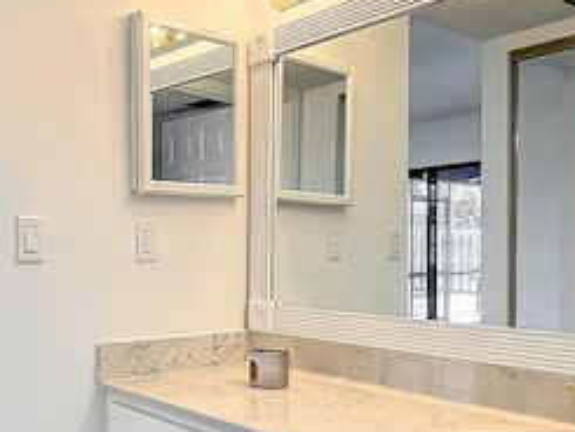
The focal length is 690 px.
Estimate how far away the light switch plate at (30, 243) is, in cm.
181.2
